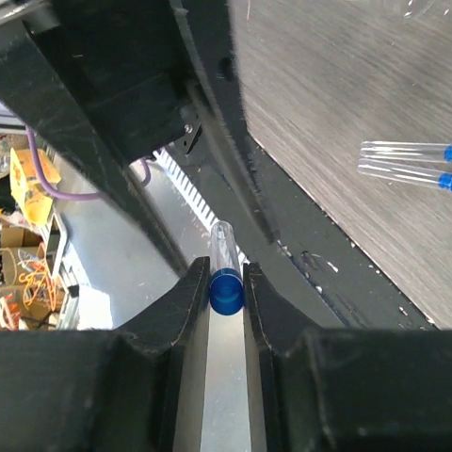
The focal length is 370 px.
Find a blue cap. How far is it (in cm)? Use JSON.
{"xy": [226, 292], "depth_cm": 13.0}
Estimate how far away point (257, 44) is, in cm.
37.9
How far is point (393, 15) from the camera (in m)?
0.280
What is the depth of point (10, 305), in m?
3.310
